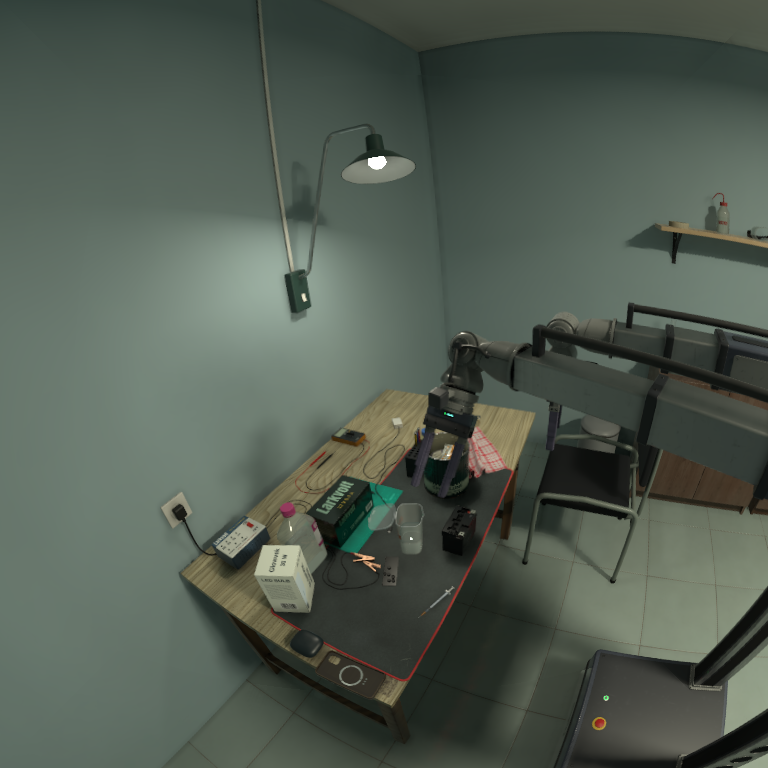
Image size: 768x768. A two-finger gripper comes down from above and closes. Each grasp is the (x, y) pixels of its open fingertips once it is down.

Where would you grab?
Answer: [[295, 657], [315, 631]]

